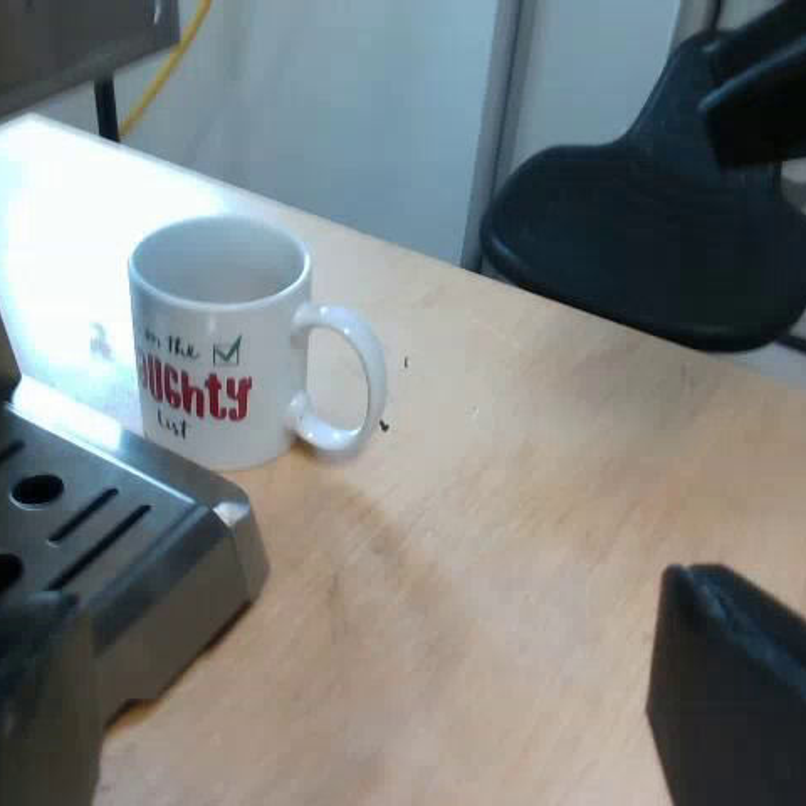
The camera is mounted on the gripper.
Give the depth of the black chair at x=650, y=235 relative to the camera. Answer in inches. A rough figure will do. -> 42in
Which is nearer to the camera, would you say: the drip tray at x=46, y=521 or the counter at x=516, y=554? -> The drip tray
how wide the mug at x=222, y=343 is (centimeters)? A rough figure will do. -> 10cm
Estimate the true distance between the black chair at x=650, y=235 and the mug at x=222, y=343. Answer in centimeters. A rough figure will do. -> 75cm
